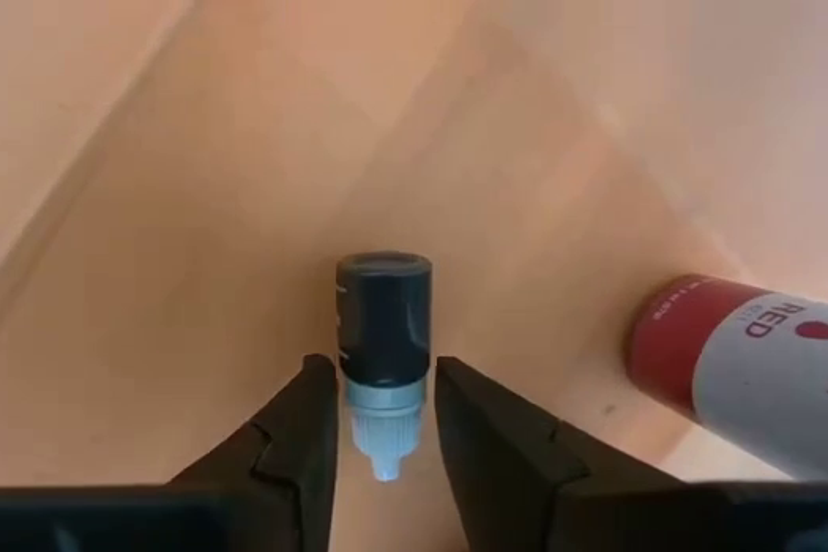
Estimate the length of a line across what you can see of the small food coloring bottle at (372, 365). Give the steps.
Real size ~ 1.7 cm
Edges: (341, 365), (429, 365)
Apparent size = 429 - 341 = 88 px
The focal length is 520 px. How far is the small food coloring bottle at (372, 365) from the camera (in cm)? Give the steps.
Depth = focal length * real size / apparent size = 520 * 1.7 / 88 = 10.0 cm
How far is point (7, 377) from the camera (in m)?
0.10
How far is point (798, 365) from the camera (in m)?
0.09
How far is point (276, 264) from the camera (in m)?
0.10
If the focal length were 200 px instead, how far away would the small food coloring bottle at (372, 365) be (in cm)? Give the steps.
Depth = focal length * real size / apparent size = 200 * 1.7 / 88 = 3.9 cm
